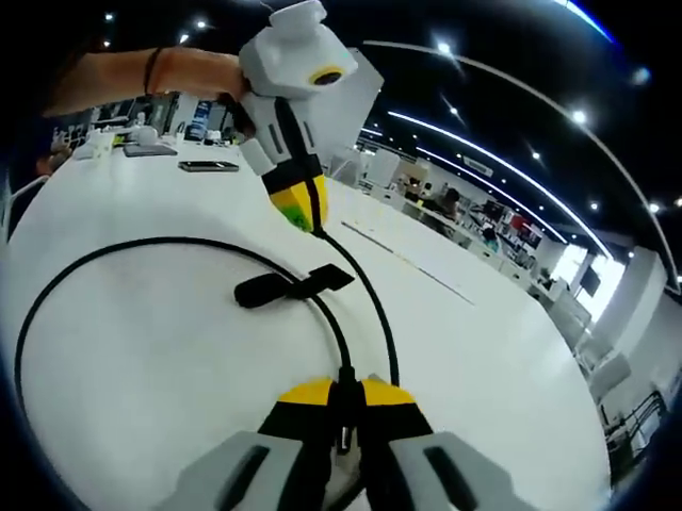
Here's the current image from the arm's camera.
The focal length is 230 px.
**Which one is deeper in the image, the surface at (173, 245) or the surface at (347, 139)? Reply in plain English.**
The surface at (347, 139), by depth.

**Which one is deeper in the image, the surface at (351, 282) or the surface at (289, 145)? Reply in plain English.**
The surface at (351, 282), by depth.

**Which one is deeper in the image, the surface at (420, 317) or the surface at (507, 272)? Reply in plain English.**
The surface at (507, 272), by depth.

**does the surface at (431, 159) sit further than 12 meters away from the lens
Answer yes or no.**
No.

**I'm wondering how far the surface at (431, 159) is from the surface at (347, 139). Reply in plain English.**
I'd say 3.332 meters.

